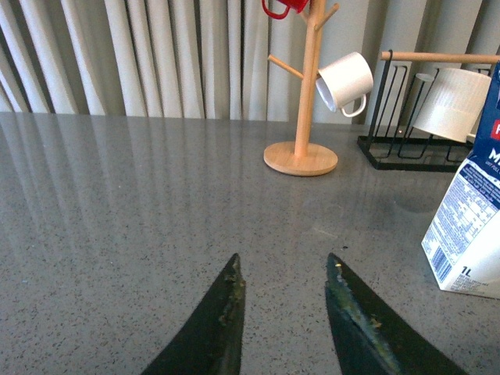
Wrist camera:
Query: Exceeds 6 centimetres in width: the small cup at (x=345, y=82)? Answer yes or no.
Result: Yes
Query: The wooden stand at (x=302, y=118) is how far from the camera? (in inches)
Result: Estimated at 19.5 inches.
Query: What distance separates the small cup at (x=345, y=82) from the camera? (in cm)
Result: It's 45.1 centimetres away.
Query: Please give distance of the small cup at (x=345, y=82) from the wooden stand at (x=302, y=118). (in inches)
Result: They're about 3.2 inches apart.
